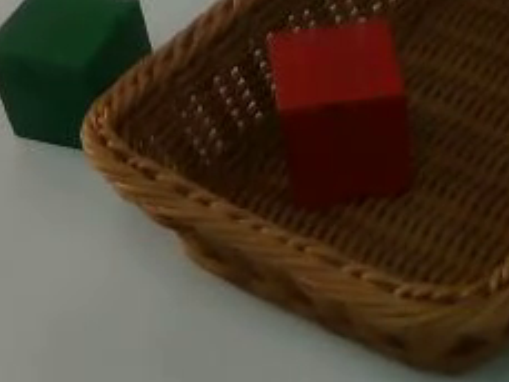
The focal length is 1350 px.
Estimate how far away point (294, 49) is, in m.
0.53
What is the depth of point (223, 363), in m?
0.51
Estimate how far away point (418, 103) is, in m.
0.59
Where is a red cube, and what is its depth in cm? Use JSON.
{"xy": [338, 85], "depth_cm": 51.7}
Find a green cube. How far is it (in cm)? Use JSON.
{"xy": [67, 41], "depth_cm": 56.9}
